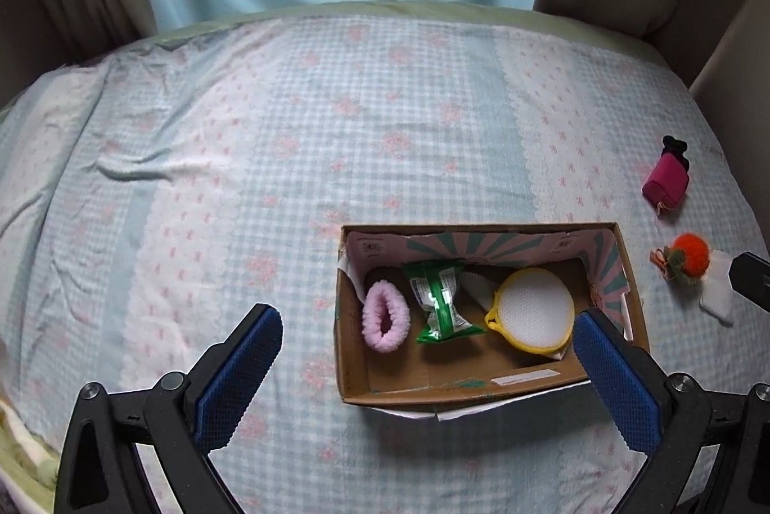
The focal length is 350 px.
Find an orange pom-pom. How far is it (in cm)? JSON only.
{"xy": [696, 250], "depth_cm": 40.2}
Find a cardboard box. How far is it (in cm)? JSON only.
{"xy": [423, 380], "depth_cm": 36.0}
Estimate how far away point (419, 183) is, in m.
0.48
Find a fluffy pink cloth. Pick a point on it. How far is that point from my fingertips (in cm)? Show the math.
Where the fingertips would meet: at (429, 300), depth ≈ 13.1 cm
Fluffy pink cloth: at (386, 313), depth ≈ 36.2 cm
Forward = object depth - fingertip depth = 36.2 - 13.1 = 23.1 cm
Right of the fingertips ≈ -4.6 cm
Down from the fingertips ≈ 7.8 cm
Straight-line distance = sqrt(forward^2 + right^2 + down^2) = sqrt(23.1^2 + (-4.6)^2 + 7.8^2) = 24.8 cm
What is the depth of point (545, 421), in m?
0.34
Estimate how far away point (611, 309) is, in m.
0.37
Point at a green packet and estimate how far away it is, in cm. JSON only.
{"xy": [433, 281], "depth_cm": 38.1}
